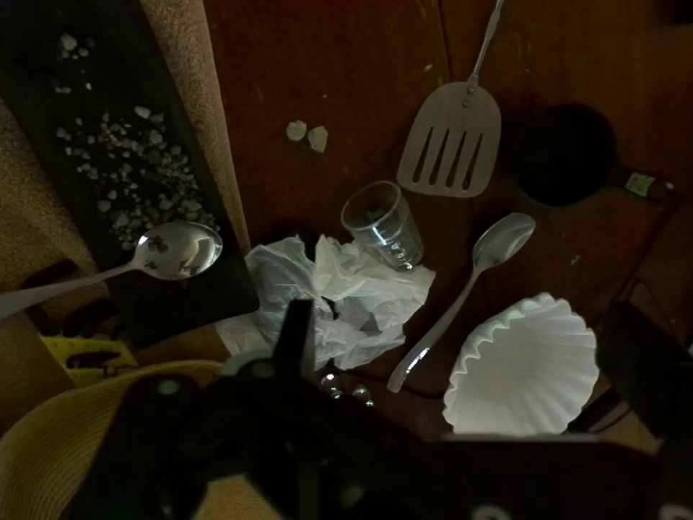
What's nearer the camera in this picture, the spot at pixel 75,355 or the spot at pixel 60,184?
The spot at pixel 60,184

What's the length of the vector from the spot at pixel 421,461 to the spot at pixel 60,184?
Approx. 34.8 centimeters

At what distance from the camera does the spot at pixel 556,97 appear?
Approx. 42.5 centimeters

